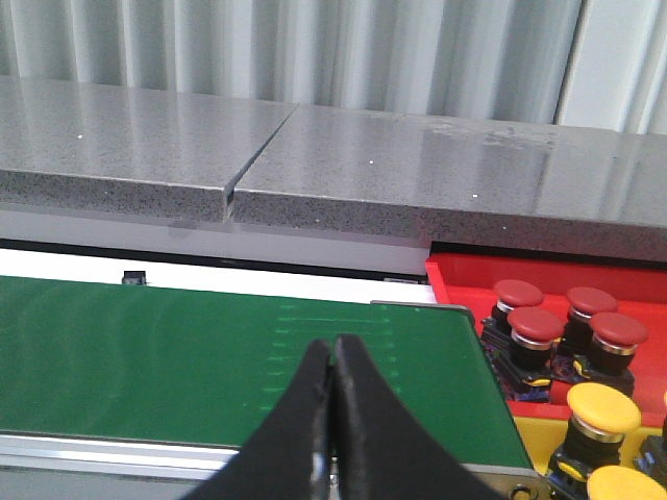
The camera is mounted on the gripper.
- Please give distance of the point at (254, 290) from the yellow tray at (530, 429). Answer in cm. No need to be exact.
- 30 centimeters.
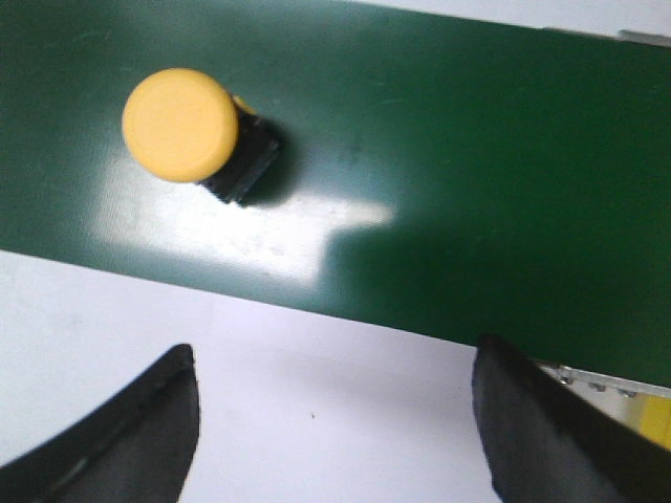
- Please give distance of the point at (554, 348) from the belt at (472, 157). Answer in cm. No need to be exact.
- 9 centimeters.
